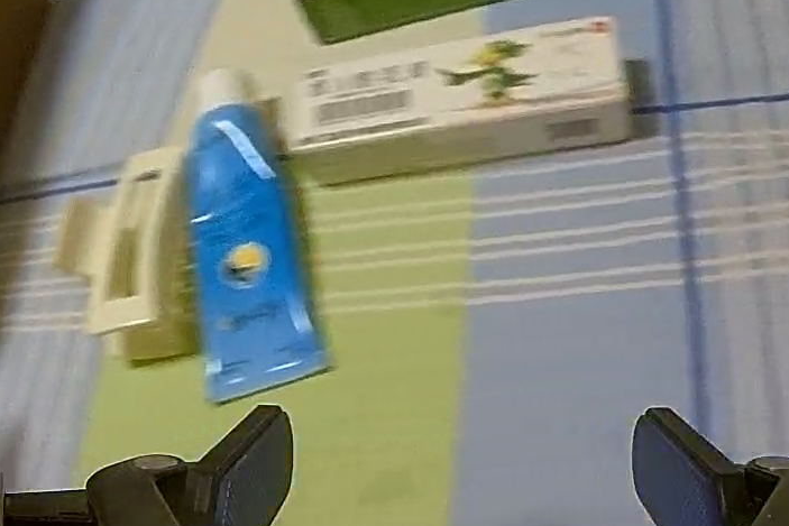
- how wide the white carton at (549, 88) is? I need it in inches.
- 1.9 inches
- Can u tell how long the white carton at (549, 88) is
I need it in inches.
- 5.1 inches
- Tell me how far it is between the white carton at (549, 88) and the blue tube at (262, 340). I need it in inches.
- 5.4 inches
